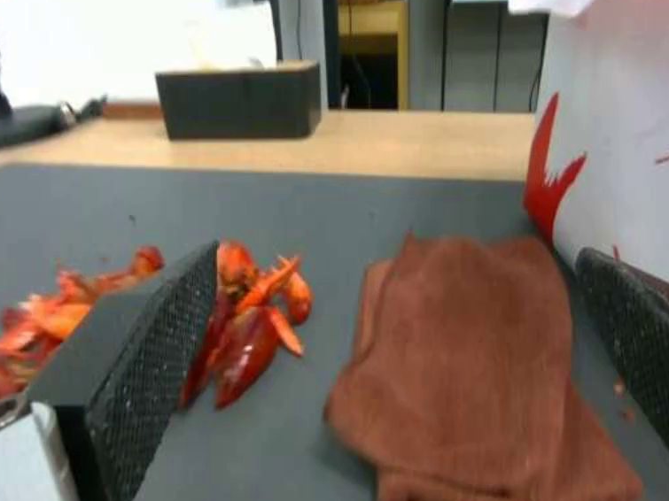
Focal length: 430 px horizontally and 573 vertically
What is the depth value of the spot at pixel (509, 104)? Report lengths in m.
2.583
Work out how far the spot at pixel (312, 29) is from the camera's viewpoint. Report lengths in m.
1.110
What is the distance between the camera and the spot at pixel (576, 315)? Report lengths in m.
0.289
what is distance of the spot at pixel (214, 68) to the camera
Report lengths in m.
0.643
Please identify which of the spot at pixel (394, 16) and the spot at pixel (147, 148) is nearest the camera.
spot at pixel (147, 148)
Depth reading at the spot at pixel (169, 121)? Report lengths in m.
0.676
